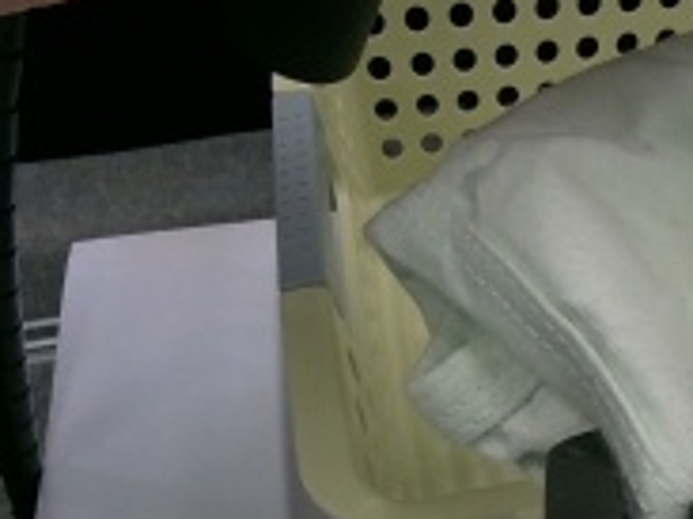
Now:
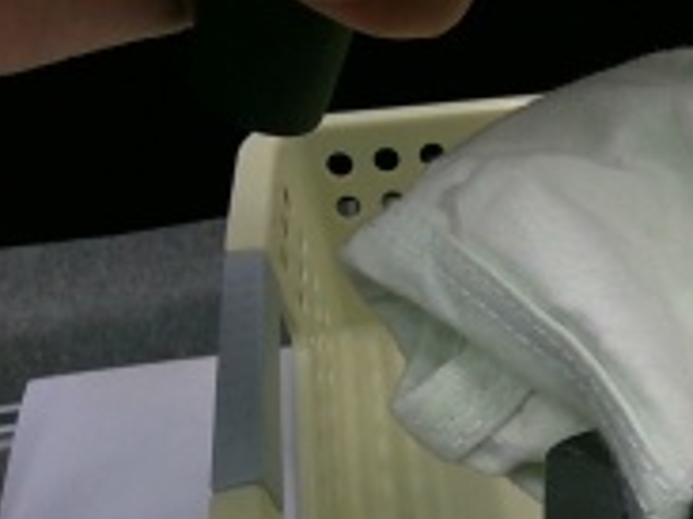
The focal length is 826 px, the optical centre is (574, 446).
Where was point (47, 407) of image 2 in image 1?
[92, 268]
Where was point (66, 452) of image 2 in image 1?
[113, 308]
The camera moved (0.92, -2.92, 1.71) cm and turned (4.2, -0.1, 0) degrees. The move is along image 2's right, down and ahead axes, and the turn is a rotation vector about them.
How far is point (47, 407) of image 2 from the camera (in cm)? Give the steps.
Same point in image 1: (92, 268)
Lens distortion: small
Without the rotation = (92, 268) rotated by (-4.2, 0.1, 0) degrees = (100, 331)
Shift in y = 331 - 407 = -76 px
Pixels from centre = 331 - 446 = -115 px
Depth = (focal length · move down - pixels from centre · move ahead) / shift = (826 · (-2.92) - (-115) · 1.71) / (-76) = (-2411.92 - (-196.65)) / (-76) = -2215.27 / (-76) = 29.1 cm
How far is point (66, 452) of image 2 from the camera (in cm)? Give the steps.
Same point in image 1: (113, 308)
Lens distortion: small
Without the rotation = (113, 308) rotated by (-4.2, 0.1, 0) degrees = (119, 370)
Shift in y = 370 - 452 = -82 px
Pixels from centre = 370 - 446 = -76 px
Depth = (focal length · move down - pixels from centre · move ahead) / shift = (826 · (-2.92) - (-76) · 1.71) / (-82) = (-2411.92 - (-129.96)) / (-82) = -2281.96 / (-82) = 27.8 cm
